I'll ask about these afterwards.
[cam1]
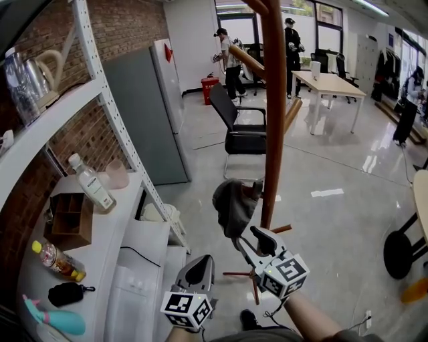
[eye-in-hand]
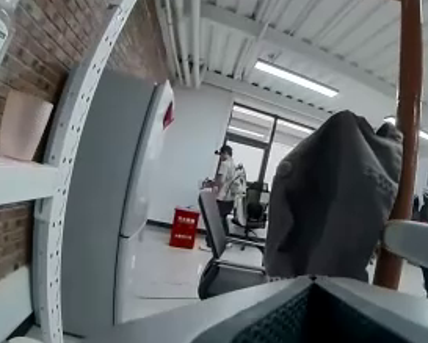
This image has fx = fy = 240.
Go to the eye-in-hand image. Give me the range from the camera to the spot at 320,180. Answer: 0.20 m.
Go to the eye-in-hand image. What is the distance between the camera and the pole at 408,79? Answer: 0.21 m.
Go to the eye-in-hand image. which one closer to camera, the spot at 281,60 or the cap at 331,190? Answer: The cap at 331,190.
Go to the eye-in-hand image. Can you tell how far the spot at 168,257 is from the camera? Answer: 2.90 m.
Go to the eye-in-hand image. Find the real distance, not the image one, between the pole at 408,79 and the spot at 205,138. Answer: 4.08 m.
